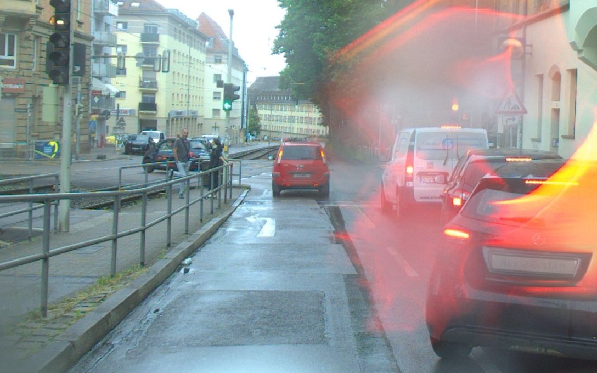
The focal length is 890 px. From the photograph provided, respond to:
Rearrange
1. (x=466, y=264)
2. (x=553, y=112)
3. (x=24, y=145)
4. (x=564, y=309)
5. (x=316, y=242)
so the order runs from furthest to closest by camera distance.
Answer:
(x=24, y=145)
(x=553, y=112)
(x=316, y=242)
(x=466, y=264)
(x=564, y=309)

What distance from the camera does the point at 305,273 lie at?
10426mm

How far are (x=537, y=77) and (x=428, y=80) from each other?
1231 inches

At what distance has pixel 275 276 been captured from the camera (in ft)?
33.0

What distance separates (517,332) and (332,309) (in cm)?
279

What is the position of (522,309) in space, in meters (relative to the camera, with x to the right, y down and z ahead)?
(1.45, 0.76, 5.68)

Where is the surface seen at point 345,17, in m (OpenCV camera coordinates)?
(4.19, -14.31, 78.33)

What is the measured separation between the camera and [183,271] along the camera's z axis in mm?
10415

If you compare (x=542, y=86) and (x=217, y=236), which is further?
(x=542, y=86)

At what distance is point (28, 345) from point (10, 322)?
1.35 ft

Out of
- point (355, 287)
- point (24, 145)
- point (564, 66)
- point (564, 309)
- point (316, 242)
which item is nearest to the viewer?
point (564, 309)

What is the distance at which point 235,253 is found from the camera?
1216 centimetres

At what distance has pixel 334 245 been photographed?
13329 mm

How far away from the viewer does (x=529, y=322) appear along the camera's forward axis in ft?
18.5

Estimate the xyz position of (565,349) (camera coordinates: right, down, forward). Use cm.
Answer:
(166, 97, 548)

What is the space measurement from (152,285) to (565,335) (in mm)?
4684

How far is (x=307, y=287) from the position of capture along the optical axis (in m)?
9.20

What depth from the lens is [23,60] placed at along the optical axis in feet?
164

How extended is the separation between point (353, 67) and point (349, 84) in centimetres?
188

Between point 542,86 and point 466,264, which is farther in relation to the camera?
point 542,86

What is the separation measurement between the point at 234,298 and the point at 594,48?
14180mm

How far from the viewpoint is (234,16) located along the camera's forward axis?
27.8 metres

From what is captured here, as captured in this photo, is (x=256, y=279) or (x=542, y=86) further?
(x=542, y=86)
